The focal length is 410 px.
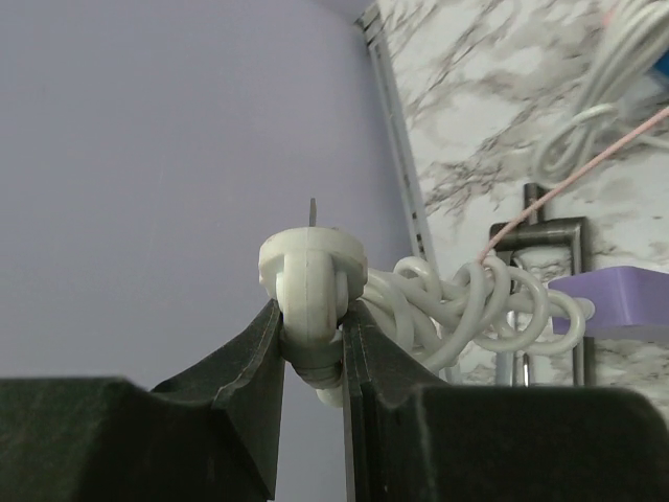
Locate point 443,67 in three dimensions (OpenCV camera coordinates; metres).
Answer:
(0.135, -0.239, 0.517)

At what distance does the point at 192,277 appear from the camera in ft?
1.20

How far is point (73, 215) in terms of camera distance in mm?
320

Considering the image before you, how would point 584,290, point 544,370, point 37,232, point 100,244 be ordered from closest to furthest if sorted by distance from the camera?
1. point 584,290
2. point 37,232
3. point 100,244
4. point 544,370

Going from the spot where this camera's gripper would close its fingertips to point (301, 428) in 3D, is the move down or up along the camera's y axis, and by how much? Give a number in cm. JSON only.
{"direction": "down", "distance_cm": 14.4}

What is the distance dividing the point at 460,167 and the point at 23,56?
43.5cm

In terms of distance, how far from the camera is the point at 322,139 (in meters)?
0.54

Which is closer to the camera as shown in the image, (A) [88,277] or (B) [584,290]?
(B) [584,290]

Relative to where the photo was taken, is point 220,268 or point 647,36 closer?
point 647,36

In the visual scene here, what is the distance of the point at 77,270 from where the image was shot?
31.0 cm

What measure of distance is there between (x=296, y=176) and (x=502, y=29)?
0.939 feet

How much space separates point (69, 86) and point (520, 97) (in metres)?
0.44

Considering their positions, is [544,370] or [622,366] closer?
[622,366]

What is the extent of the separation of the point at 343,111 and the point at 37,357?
46.4cm

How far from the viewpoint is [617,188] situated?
35.8 cm

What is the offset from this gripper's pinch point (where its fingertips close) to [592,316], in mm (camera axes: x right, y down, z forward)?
(161, 18, 97)

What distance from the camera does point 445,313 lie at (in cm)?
18.6

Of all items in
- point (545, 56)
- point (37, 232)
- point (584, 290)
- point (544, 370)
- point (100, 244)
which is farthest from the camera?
point (545, 56)

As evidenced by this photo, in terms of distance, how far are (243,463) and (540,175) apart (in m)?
0.38

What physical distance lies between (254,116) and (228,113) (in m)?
0.03

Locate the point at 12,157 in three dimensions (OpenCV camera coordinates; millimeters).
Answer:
(-245, -74, 305)

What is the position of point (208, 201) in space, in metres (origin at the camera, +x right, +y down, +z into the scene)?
(-0.126, -0.053, 0.401)

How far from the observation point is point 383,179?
1.937ft

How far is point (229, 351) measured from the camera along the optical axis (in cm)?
9.3

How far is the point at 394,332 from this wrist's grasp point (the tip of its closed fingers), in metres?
0.04

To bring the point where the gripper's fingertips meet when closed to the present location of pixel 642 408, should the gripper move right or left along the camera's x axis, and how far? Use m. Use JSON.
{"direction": "right", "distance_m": 0.031}

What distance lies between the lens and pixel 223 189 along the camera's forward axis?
41.6 centimetres
